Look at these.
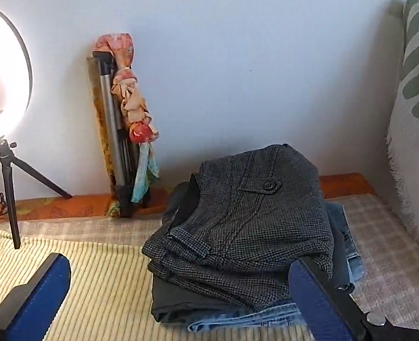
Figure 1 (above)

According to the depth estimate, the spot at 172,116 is 48.8 cm from the camera.
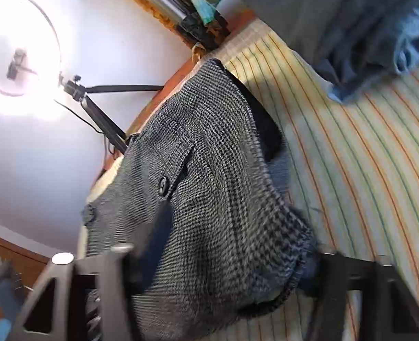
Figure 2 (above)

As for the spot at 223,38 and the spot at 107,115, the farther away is the spot at 107,115.
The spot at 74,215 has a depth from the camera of 81.1 cm.
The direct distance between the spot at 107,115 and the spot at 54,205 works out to 61.2 cm.
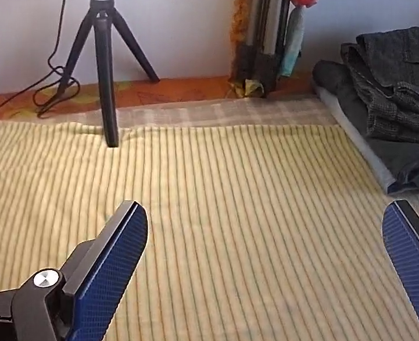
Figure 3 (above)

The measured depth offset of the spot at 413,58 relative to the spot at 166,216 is 9.4 cm.
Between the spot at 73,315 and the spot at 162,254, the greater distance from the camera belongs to the spot at 162,254.
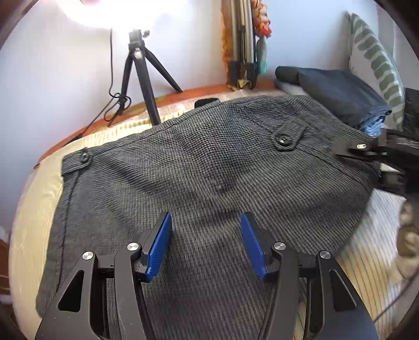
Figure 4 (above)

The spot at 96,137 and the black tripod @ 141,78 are 14.4 cm apart.
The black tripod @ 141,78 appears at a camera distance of 21.9 cm.
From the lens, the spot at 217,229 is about 11.3 cm away.
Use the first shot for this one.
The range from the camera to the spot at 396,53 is 44.9 cm.
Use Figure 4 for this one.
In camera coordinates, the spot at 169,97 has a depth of 33.5 cm.
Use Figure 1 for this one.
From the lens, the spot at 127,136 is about 43.7 cm away.
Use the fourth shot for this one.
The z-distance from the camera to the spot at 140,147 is 18.3 cm.
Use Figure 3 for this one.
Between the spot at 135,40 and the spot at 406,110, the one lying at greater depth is the spot at 135,40.
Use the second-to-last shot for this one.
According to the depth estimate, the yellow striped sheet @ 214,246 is 31.5 cm from the camera.
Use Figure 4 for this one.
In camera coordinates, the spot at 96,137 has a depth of 25.5 cm.
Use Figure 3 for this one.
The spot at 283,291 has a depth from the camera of 28.1 cm.
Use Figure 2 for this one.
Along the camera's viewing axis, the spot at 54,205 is 73.3 cm out.
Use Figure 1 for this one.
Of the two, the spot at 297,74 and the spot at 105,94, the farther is the spot at 297,74.
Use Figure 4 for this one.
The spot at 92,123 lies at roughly 32.2 cm from the camera.
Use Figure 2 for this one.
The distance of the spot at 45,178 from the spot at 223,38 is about 71.6 cm.
